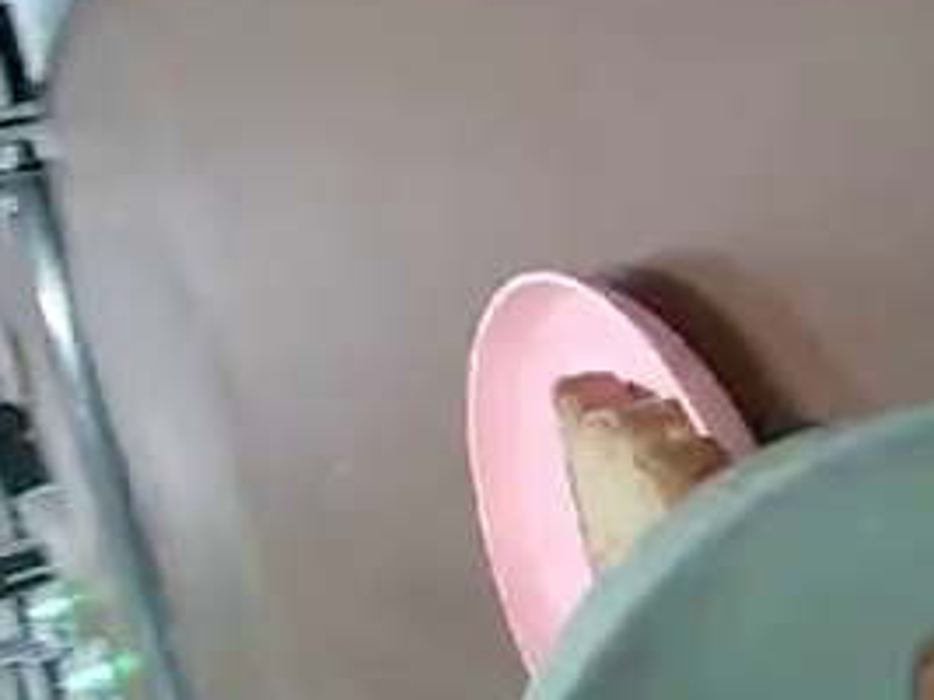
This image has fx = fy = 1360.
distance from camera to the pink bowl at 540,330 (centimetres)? approximately 45.0cm
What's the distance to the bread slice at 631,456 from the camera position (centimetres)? approximately 35.6cm
